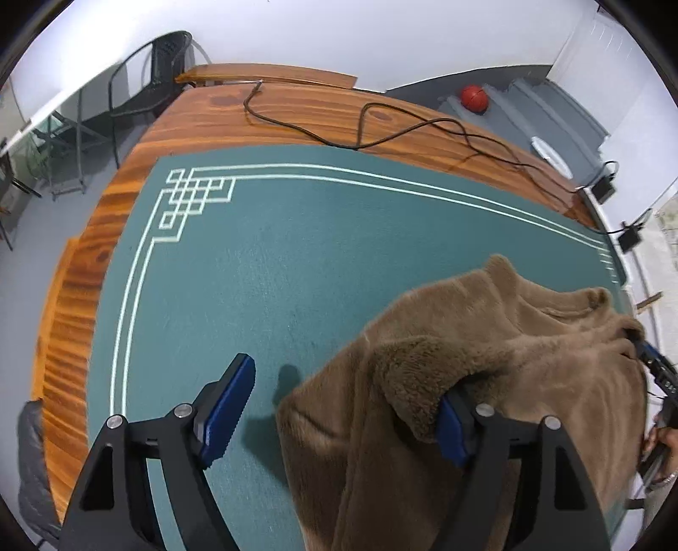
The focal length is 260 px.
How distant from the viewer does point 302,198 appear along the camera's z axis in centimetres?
20.2

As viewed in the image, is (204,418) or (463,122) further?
(463,122)

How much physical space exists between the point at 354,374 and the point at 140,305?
0.502 feet

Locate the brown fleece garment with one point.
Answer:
(487, 339)

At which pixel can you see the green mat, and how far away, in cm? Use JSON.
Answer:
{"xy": [254, 276], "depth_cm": 17.0}

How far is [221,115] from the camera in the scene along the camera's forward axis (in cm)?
25.0

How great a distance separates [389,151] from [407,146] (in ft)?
0.115

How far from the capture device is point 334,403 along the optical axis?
128 millimetres

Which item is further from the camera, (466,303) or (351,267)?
(351,267)

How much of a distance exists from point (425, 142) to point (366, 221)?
17.9 cm

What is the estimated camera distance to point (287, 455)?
0.384ft

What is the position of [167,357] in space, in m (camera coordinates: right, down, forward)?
(-0.107, 0.044, 0.138)

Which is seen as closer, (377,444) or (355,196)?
(377,444)

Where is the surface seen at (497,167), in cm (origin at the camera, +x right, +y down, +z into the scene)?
(23.9, -17.9, 29.8)

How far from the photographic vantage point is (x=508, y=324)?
15.4 centimetres

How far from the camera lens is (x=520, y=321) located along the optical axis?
16.4cm

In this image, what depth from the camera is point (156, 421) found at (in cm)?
6.2

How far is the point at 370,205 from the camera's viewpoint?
0.210 meters

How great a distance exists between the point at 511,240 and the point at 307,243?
0.703 ft
